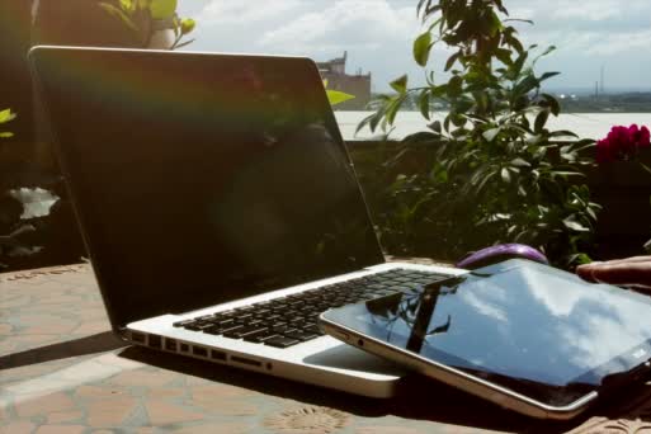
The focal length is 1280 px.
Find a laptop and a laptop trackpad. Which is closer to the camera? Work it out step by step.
Laptop: at (220, 207), depth: about 96.0 cm
Laptop trackpad: at (354, 361), depth: about 75.4 cm
Depths: 75.4 < 96.0
Closer to the camera: laptop trackpad
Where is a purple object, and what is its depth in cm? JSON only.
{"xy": [501, 255], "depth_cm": 100.7}
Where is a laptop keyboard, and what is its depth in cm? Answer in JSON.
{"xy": [303, 310], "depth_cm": 86.5}
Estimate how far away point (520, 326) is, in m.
0.76
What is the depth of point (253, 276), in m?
0.96
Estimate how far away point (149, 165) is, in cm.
92.5
